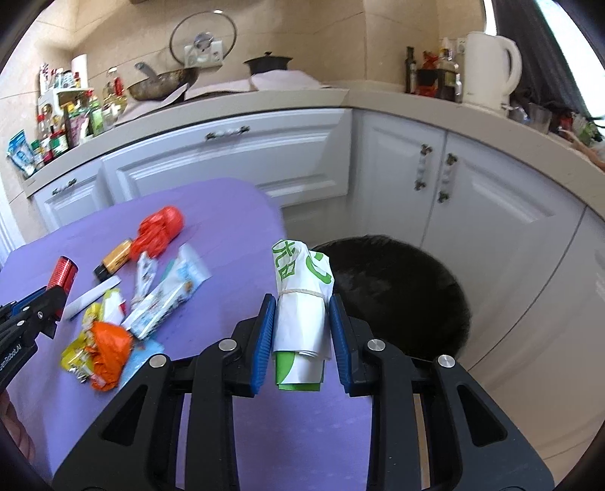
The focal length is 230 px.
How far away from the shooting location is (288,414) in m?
0.12

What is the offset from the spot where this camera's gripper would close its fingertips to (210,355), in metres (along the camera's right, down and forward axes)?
(-0.033, 0.002, -0.060)

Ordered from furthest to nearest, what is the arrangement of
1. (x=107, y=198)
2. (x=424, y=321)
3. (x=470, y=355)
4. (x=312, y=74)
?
(x=312, y=74)
(x=107, y=198)
(x=470, y=355)
(x=424, y=321)

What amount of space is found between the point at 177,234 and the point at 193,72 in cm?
75.8

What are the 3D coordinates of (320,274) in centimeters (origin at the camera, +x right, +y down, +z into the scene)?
(0.9, 1.7, 12.4)

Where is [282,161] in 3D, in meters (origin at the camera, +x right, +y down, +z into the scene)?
(-0.061, -0.247, 0.669)

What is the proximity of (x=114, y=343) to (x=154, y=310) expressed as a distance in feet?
0.15

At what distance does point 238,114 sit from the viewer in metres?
0.56

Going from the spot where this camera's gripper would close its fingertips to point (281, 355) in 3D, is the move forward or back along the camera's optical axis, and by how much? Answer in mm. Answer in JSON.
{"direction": "back", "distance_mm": 35}

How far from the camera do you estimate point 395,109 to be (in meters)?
0.49

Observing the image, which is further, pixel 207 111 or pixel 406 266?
pixel 207 111

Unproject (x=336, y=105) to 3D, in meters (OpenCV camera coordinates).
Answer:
(0.106, -0.440, 0.647)

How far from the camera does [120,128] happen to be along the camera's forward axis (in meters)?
0.44

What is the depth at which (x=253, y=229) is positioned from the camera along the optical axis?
285mm

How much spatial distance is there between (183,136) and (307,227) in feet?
1.85

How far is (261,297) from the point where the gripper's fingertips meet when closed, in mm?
78

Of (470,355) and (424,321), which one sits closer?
(424,321)

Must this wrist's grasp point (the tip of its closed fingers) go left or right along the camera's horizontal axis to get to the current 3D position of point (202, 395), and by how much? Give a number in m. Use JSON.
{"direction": "left", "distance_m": 0.030}

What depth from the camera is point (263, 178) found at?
678 mm

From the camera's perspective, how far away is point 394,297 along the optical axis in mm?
398

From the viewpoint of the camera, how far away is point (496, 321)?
363 millimetres

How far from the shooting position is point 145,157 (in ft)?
1.63

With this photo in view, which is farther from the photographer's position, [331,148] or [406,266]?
[331,148]

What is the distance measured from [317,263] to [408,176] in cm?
53.8

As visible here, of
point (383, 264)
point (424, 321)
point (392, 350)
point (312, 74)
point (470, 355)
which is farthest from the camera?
point (312, 74)

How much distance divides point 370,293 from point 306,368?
349mm

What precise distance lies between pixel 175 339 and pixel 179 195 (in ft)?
1.01
